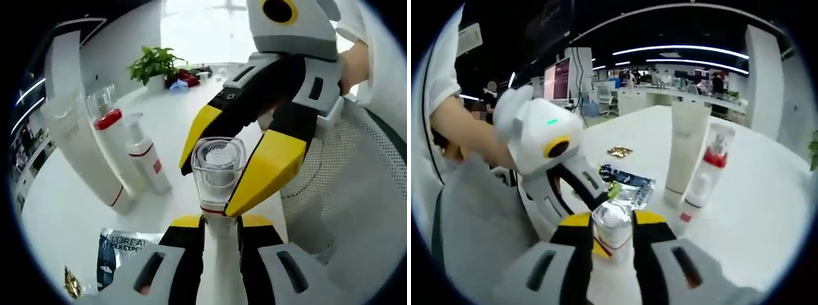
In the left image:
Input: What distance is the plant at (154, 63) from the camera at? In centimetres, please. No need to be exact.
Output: I'd estimate 62cm.
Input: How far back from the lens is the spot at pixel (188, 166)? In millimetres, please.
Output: 88mm or so.
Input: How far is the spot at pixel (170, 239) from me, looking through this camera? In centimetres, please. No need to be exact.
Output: It's 7cm away.
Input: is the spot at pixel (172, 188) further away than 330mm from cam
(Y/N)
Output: N
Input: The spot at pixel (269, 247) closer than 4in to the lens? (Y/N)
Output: Y
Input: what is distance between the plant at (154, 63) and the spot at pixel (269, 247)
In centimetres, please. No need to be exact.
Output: Somewhere around 94cm.
